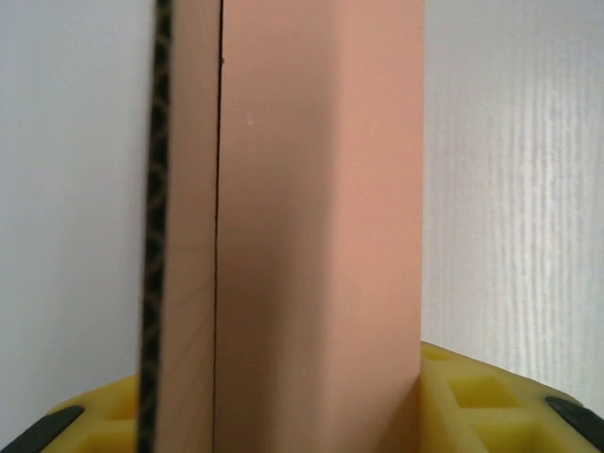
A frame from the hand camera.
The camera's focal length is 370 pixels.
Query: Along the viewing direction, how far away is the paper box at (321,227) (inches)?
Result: Looks like 2.7 inches.
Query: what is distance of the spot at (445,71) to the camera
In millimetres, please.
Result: I'd say 183 millimetres.
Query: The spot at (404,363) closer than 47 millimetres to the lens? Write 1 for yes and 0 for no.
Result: 0
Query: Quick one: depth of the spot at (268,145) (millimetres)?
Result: The camera is 69 millimetres from the spot at (268,145).
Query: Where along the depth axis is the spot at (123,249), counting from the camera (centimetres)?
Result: I'd estimate 20.8 centimetres.
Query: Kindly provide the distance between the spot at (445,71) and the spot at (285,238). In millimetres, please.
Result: I get 158 millimetres.
